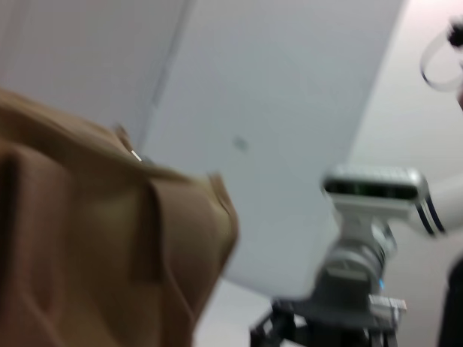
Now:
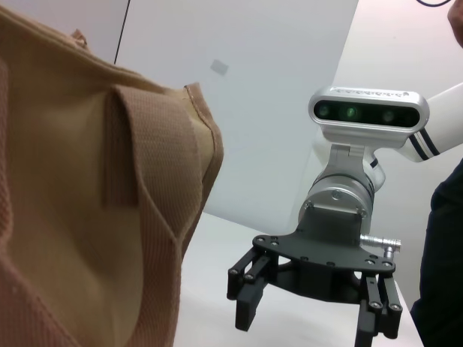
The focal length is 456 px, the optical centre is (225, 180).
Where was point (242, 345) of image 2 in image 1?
out of view
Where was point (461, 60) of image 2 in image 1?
out of view
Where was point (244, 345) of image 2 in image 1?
out of view
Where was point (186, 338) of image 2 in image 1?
out of view
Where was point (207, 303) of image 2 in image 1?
out of view
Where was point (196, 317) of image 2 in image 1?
out of view
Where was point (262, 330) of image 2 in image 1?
out of view
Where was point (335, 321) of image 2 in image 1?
out of view
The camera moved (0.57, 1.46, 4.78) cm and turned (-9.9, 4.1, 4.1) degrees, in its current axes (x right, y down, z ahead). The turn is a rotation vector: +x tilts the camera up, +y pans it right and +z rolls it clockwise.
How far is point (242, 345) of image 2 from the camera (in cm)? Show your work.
Same point in image 1: out of view, so can't triangulate
Depth by eye ≈ 40.6 cm
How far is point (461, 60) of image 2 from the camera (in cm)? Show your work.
Same point in image 1: out of view, so can't triangulate
Depth by eye ≈ 153.3 cm
